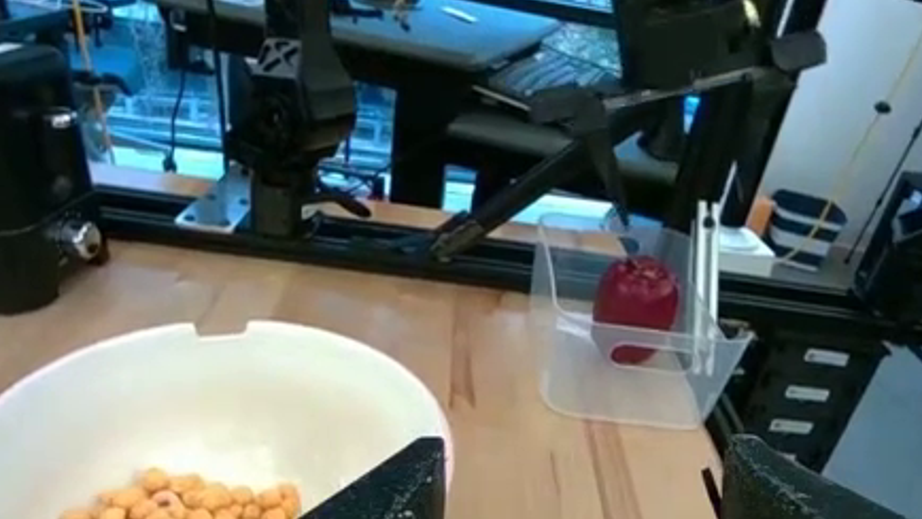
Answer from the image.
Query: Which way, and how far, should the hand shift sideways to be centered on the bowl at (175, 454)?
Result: Left by 0.175 m
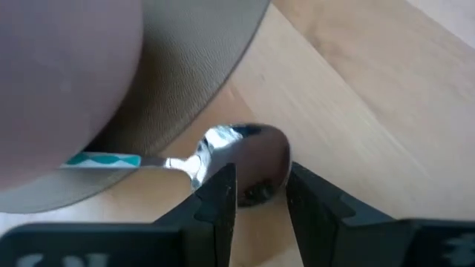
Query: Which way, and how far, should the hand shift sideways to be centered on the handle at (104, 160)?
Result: Left by 0.090 m
